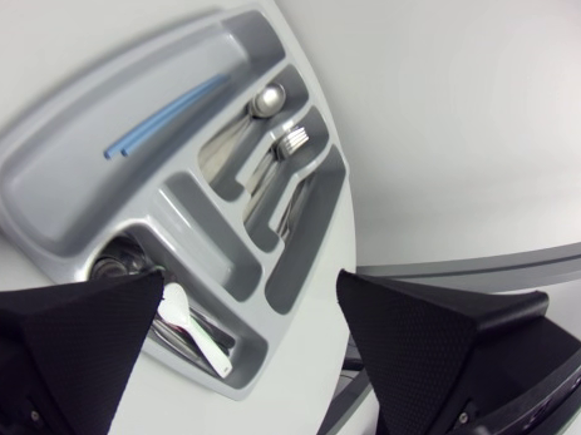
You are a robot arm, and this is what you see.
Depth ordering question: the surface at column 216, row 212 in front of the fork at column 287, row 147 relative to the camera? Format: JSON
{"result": true}
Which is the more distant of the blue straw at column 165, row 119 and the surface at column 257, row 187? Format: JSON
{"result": "surface at column 257, row 187"}
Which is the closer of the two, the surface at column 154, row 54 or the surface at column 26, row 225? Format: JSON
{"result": "surface at column 26, row 225"}
